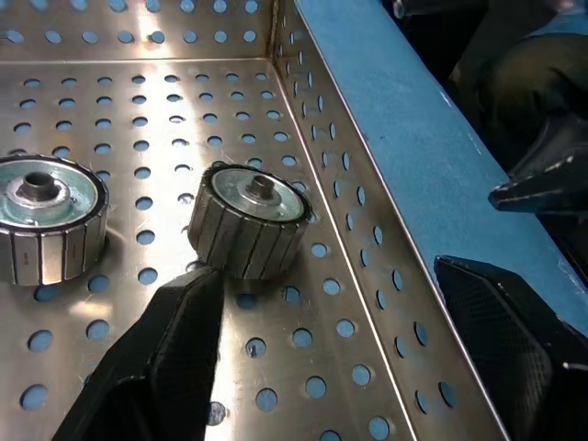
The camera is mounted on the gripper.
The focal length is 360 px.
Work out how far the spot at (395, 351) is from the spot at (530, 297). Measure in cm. 6.6
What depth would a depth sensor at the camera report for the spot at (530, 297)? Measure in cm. 7.4
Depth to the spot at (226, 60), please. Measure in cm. 24.2
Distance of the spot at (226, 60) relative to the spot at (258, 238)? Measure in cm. 16.0
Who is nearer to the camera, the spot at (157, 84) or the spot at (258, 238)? spot at (258, 238)
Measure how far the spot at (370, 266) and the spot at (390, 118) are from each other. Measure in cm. 12.4
